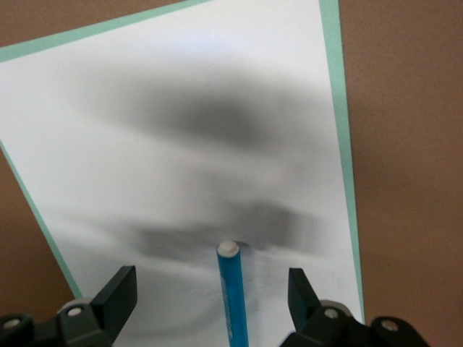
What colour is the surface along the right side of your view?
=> Brown
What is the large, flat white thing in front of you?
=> It looks like a sheet of paper.
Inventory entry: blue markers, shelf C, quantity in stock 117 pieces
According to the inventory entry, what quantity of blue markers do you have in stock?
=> 117 pieces
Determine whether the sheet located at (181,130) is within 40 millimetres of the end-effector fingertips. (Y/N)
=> N.
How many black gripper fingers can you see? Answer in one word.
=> Two
